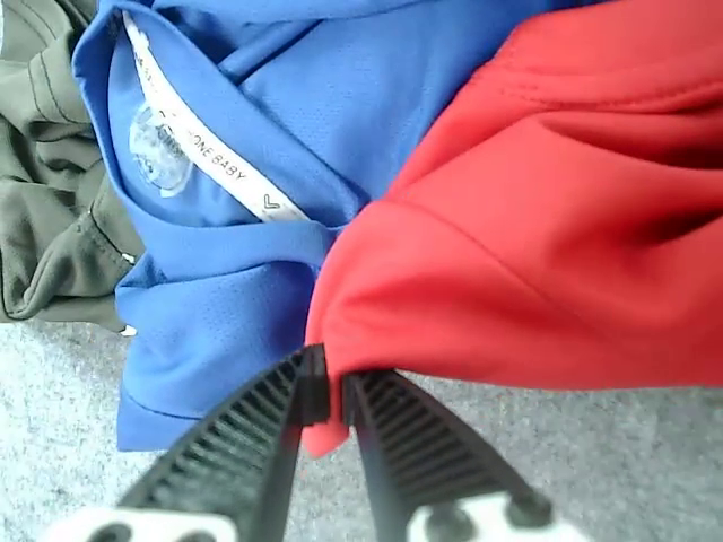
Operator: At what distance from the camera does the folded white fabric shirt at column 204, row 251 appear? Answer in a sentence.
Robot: No folded white fabric shirt in view, so I can't say.
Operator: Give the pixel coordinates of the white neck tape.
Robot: column 209, row 153
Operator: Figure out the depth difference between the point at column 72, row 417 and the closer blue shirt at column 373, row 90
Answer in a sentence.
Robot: The point at column 72, row 417 is 12.5 cm farther back.
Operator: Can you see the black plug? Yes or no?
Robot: no
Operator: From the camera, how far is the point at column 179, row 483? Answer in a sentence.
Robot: The camera is 8.3 cm from the point at column 179, row 483.
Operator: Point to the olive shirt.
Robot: column 45, row 226
